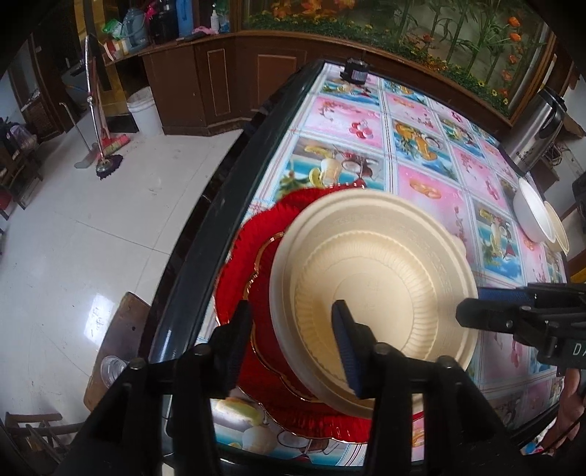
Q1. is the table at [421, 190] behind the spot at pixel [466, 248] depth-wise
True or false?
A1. true

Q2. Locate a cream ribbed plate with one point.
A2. [374, 278]

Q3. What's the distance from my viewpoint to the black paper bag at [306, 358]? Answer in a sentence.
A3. I can't see the black paper bag here.

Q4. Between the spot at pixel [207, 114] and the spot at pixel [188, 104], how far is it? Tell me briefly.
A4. Just about 15.4 cm.

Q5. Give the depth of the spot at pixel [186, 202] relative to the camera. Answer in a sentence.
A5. Its depth is about 111.3 cm.

